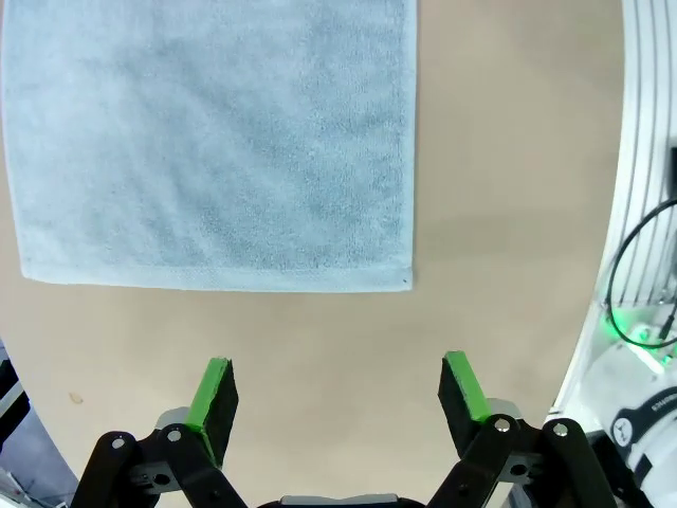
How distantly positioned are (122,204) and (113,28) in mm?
131

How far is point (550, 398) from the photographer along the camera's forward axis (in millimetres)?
304

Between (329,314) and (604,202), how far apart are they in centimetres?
22.3

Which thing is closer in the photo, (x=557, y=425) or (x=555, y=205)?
(x=557, y=425)

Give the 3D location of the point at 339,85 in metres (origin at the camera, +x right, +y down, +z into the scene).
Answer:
(0.001, -0.106, 0.215)

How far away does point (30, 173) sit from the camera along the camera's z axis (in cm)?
24.0

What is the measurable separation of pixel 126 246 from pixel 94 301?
70 mm

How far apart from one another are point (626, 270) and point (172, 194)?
513mm

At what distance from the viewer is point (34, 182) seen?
0.799 ft

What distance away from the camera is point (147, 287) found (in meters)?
0.274

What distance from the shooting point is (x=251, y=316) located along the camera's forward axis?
27.9cm

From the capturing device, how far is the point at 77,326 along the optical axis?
0.296 metres

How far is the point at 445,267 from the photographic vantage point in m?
0.258

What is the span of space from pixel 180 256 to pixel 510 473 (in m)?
0.246

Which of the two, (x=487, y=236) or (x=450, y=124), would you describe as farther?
(x=487, y=236)

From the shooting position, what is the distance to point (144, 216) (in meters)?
0.252

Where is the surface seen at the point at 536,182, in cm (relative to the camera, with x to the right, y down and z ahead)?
(13.5, -5.3, 23.2)

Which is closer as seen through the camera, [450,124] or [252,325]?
[450,124]

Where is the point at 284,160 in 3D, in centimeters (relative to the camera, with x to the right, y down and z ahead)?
(-3.3, -6.3, 23.4)

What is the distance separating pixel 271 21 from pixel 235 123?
6.9cm

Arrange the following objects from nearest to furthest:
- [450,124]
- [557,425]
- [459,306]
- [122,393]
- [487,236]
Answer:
[557,425]
[450,124]
[487,236]
[459,306]
[122,393]

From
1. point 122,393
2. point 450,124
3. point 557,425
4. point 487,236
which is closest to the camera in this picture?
point 557,425

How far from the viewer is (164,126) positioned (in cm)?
22.7
